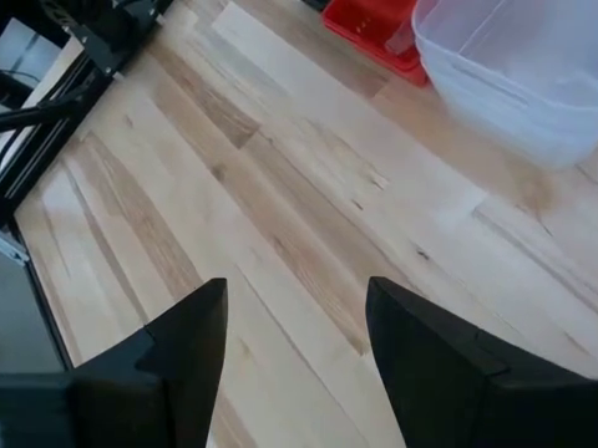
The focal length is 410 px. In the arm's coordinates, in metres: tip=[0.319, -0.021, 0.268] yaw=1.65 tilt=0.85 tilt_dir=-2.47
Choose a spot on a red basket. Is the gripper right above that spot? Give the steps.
Red basket: pixel (370, 23)
Spot straight below the gripper: (453, 338)
Gap right in the picture ~ -0.033 m
Gap up in the picture ~ 0.320 m
Picture right, in the arm's axes = (cos(yaw), sin(yaw)) = (cos(1.65), sin(1.65)) = (-0.079, 0.997)
Picture up, in the arm's axes = (-sin(yaw), cos(yaw)) = (-0.997, -0.079)
Move = gap right * picture right + gap up * picture up = -0.033 * (-0.079, 0.997) + 0.320 * (-0.997, -0.079) = (-0.316, -0.058) m
Goal = tip + move = (0.319, -0.021) + (-0.316, -0.058) = (0.003, -0.079) m
Length of the move = sqrt((-0.316)**2 + (-0.058)**2) = 0.321 m
Lined up (within 0.02 m)? 0.321 >= 0.02, so no
